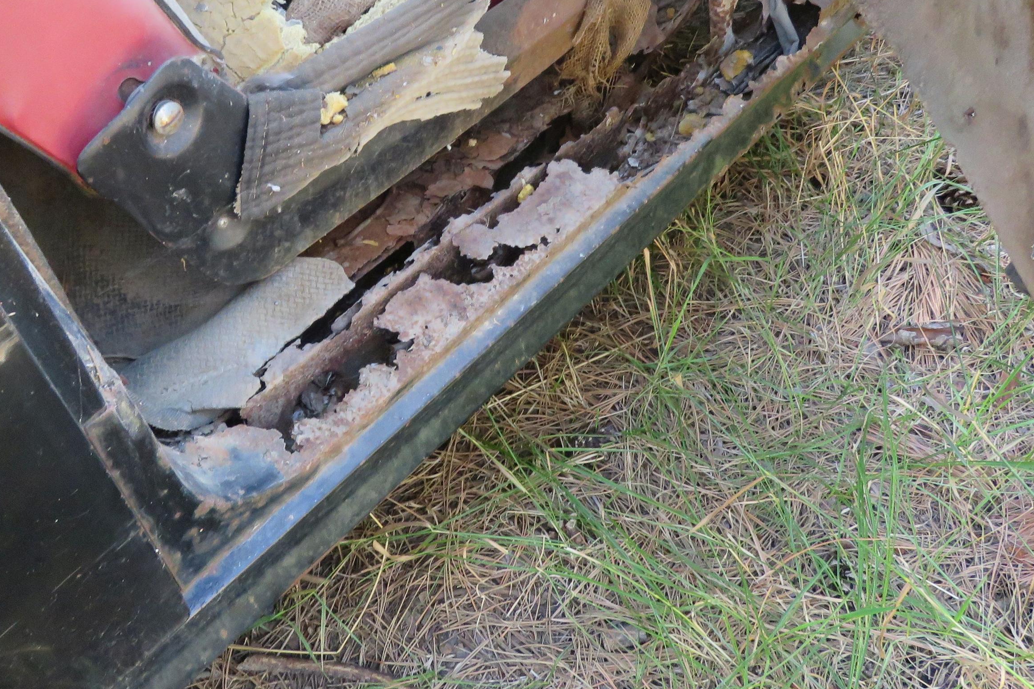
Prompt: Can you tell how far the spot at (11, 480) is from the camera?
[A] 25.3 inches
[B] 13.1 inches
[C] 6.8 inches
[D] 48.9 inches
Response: [A]

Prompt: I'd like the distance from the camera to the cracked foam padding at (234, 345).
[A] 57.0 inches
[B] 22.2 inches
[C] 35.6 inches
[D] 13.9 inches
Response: [C]

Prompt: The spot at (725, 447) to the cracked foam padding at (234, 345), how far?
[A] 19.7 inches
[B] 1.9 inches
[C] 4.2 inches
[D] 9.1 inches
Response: [A]

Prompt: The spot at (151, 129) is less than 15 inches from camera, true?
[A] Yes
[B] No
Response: [B]

